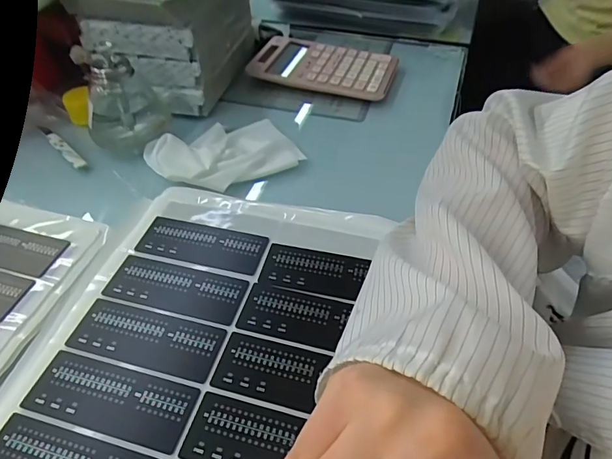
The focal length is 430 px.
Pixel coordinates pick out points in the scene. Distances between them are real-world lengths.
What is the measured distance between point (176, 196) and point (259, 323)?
14.5cm

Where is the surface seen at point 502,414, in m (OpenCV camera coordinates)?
(0.075, 0.071, 0.165)

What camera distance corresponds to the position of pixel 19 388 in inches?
9.72

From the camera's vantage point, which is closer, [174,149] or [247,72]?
[174,149]

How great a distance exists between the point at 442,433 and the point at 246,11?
579mm

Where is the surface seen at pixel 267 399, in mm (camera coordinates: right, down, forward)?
(-21, 95, 239)

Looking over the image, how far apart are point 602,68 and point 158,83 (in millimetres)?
805

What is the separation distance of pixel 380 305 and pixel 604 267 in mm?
146

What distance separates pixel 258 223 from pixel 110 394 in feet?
0.496

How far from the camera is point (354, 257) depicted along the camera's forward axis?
0.308 metres

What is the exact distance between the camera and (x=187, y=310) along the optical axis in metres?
0.280

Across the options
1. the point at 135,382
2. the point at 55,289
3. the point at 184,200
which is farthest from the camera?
the point at 184,200

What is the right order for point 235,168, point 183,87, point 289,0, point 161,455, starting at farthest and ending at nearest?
point 289,0
point 183,87
point 235,168
point 161,455

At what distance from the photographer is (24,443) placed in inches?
8.85

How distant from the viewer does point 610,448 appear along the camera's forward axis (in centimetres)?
21.4

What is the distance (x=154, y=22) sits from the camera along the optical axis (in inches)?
16.94

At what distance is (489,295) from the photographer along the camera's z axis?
21.5 cm

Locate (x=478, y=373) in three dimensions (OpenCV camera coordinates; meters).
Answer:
(0.068, 0.057, 0.171)

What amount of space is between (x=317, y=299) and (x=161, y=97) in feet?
1.090

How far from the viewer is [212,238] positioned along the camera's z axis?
1.058 feet

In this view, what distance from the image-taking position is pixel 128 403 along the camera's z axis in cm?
24.0

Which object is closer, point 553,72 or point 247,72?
point 247,72

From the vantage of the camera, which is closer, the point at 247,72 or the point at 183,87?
the point at 183,87
